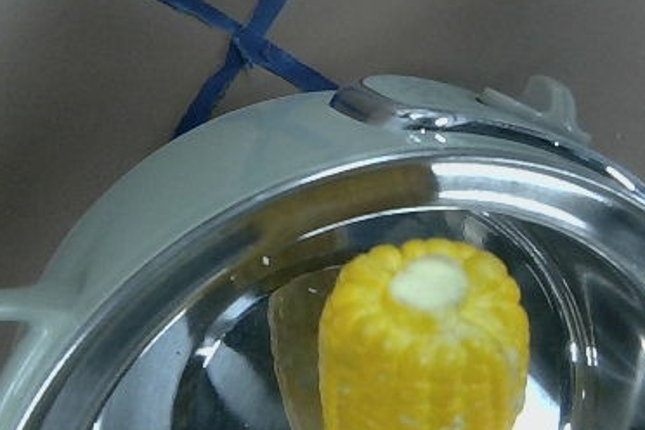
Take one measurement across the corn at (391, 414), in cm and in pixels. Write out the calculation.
True size ≈ 6.0 cm
Endpoints: (323, 414), (517, 414)
Size in pixels = 517 - 323 = 194 px
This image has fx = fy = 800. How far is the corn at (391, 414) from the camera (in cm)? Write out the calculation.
Depth = focal length × true size / size in pixels = 800 × 6.0 / 194 = 24.7 cm
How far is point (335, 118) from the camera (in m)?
0.23
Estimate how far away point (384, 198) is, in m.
0.21
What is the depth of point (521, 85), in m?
0.35
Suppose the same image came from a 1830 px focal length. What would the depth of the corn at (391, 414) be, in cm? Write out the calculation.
Depth = focal length × true size / size in pixels = 1830 × 6.0 / 194 = 56.6 cm
